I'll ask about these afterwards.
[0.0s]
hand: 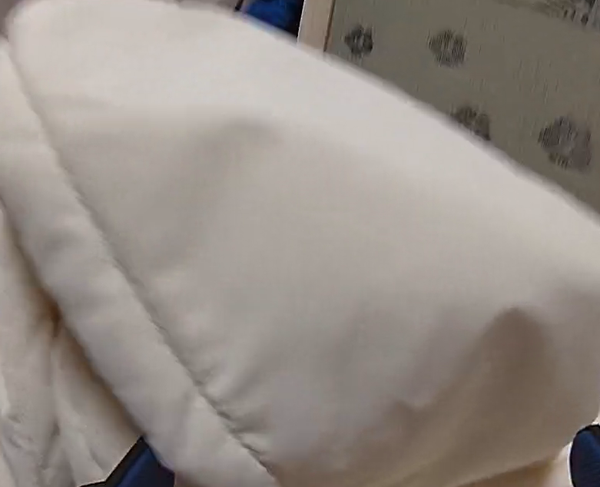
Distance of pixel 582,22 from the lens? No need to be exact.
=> 0.59 metres or so.
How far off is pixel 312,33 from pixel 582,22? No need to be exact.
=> Looks like 0.44 metres.
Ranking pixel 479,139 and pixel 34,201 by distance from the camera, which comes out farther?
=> The more distant is pixel 479,139.
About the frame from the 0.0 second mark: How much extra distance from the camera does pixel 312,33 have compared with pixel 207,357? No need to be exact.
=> About 0.65 metres further away.
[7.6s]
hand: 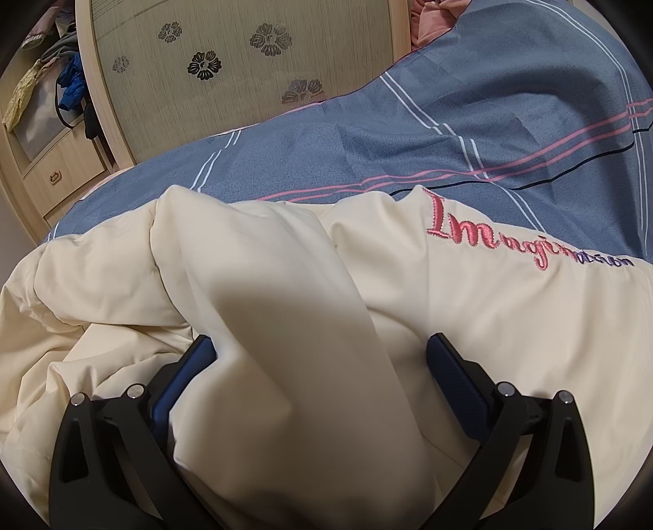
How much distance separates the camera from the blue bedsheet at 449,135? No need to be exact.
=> 0.26 metres from the camera.
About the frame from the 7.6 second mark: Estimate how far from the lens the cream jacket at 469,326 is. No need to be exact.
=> The depth is 0.11 metres.
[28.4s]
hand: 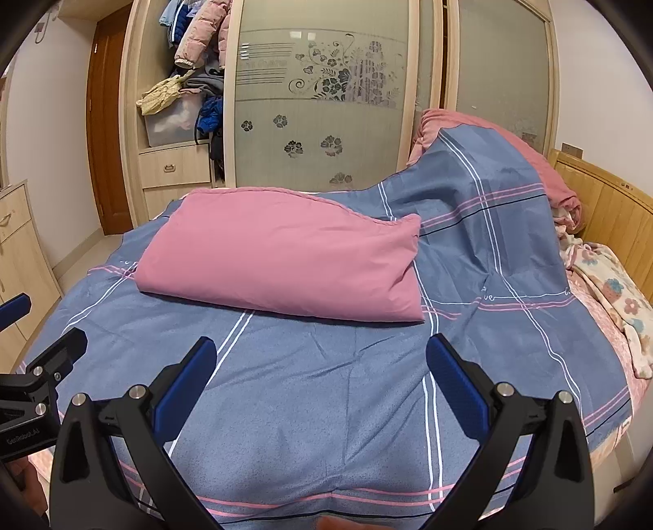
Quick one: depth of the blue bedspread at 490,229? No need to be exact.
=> Roughly 0.56 metres.
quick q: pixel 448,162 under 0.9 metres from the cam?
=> Yep
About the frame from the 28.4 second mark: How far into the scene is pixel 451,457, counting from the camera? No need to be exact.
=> Roughly 0.20 metres from the viewpoint.
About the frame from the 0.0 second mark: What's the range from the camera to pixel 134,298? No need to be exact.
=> 0.10 metres or so.
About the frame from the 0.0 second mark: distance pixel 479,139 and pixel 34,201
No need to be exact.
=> Estimated: 0.73 metres.
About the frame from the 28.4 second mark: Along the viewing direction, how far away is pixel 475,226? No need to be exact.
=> Roughly 0.57 metres from the viewpoint.
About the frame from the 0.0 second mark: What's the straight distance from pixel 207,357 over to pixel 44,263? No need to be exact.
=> Estimated: 0.05 metres.
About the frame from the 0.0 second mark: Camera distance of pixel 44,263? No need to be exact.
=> The camera is 0.10 metres from pixel 44,263.
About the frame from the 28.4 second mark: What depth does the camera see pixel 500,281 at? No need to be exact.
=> That's 0.53 metres.
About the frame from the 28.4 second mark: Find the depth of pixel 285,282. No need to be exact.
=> Around 0.37 metres.
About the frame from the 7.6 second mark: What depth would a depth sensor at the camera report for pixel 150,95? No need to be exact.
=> Close to 0.40 metres.
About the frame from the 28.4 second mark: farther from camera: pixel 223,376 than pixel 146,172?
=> Nope
